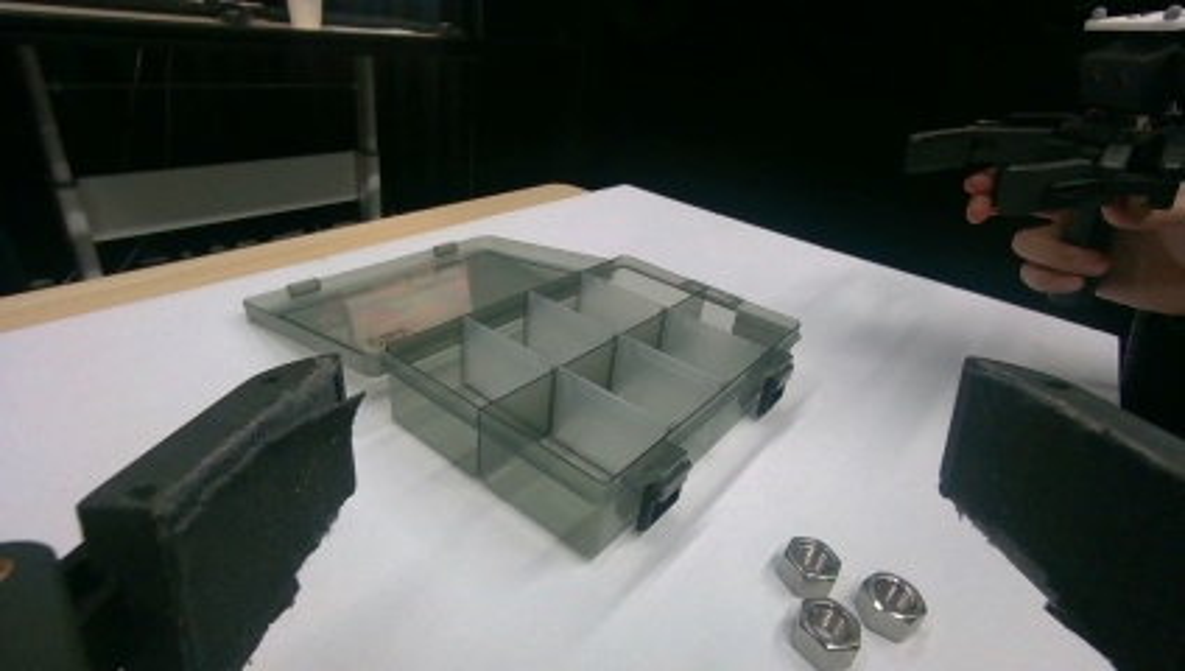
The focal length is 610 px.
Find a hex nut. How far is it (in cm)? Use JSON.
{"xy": [809, 566], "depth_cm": 24.6}
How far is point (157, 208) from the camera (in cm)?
149.4
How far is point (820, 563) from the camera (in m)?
0.243
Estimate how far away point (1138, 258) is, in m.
0.369
